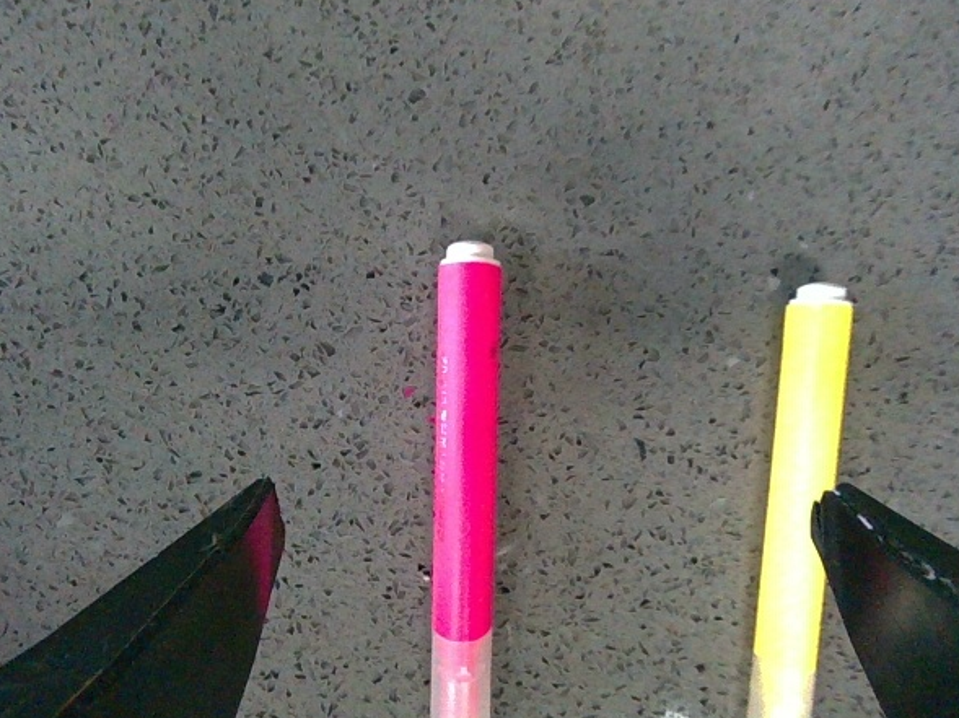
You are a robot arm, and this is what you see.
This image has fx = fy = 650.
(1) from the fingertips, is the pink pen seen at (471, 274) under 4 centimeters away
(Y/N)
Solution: N
